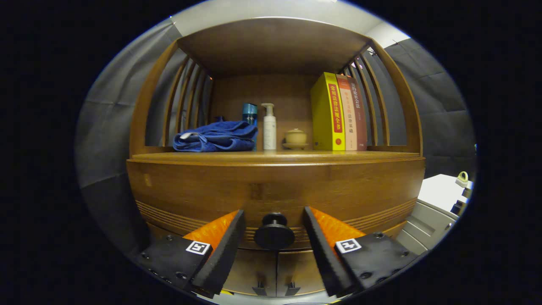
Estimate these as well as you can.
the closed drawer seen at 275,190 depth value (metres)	0.145
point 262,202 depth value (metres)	0.146
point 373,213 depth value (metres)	0.152
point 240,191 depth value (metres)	0.145
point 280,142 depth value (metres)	0.532
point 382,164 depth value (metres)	0.148
